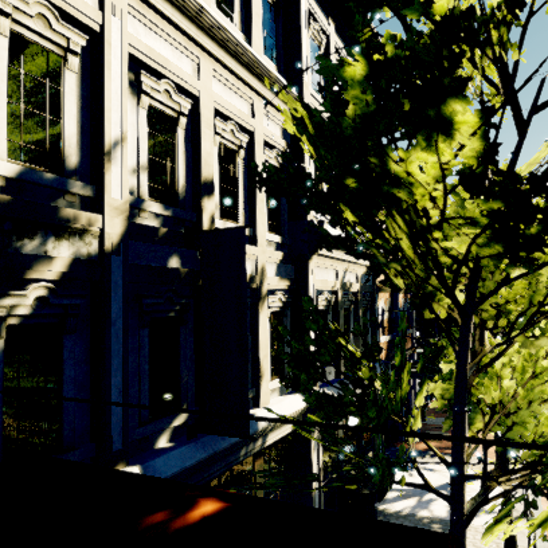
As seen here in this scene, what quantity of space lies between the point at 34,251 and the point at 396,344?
3821mm

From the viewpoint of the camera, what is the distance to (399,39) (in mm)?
6532

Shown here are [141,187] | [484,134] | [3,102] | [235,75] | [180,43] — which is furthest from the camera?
[235,75]

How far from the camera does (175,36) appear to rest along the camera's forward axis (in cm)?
653

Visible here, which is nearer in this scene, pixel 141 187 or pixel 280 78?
pixel 141 187

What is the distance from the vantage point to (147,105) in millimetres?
6148

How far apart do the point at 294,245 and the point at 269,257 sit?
3.93 feet

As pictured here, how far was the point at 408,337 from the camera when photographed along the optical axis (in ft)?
64.6

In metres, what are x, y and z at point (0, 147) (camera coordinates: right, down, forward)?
(-2.65, -1.24, 4.45)

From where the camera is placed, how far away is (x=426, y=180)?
4.21m

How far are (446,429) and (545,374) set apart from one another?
6.14ft

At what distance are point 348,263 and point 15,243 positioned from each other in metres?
8.59

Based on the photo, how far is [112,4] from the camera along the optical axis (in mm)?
5554

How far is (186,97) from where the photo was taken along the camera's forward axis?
696cm

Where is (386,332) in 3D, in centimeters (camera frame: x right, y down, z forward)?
(438, 227, 1627)

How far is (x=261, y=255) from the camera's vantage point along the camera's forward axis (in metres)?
8.28

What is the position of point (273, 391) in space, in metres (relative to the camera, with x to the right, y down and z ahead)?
(0.02, 2.41, 8.77)

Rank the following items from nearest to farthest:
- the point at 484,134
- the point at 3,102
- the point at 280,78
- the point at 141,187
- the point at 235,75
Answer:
the point at 484,134 < the point at 3,102 < the point at 141,187 < the point at 235,75 < the point at 280,78

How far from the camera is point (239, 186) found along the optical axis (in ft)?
26.5

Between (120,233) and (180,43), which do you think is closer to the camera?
(120,233)

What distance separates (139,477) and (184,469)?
7.33 ft

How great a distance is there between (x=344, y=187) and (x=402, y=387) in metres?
2.36
